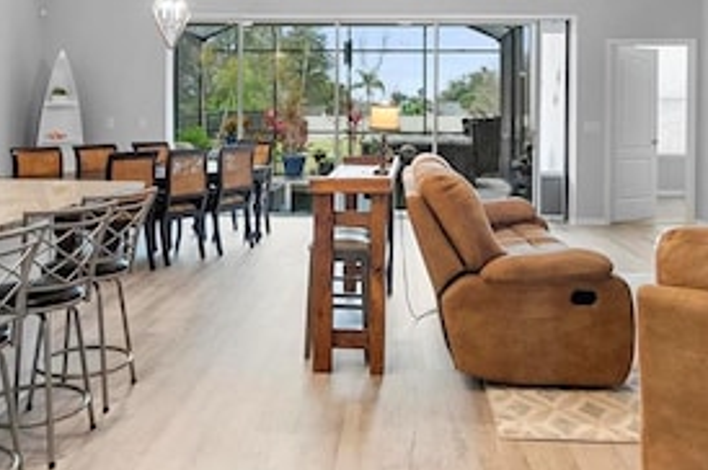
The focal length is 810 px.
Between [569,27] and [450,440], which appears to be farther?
[569,27]

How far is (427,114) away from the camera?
9.48 metres

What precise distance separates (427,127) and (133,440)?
6811mm

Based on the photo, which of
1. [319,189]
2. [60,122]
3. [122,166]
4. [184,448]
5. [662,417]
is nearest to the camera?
[662,417]

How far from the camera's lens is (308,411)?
11.7 feet

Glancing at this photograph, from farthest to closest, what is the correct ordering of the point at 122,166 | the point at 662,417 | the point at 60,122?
1. the point at 60,122
2. the point at 122,166
3. the point at 662,417

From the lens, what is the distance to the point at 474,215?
3.69 metres

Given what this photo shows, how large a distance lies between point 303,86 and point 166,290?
421 centimetres

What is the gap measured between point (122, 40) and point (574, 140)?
5114mm

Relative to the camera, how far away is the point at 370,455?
314 cm

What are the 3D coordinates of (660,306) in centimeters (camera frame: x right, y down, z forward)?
(81, 18, 219)

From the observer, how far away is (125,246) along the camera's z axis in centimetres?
359

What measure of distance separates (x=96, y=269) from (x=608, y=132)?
6.59m

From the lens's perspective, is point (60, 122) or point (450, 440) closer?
point (450, 440)

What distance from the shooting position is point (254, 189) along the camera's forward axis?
7.62m

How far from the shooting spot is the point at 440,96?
9397 millimetres

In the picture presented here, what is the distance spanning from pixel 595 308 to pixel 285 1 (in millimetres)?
6113

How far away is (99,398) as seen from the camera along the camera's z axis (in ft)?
12.2

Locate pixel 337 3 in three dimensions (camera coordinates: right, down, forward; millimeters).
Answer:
(-182, -2558, 8710)

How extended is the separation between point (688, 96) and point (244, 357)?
6.32 meters

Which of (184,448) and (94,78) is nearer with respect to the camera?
(184,448)

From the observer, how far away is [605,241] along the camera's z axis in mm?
7935

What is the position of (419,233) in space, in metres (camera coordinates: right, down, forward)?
(0.31, -0.02, 3.81)
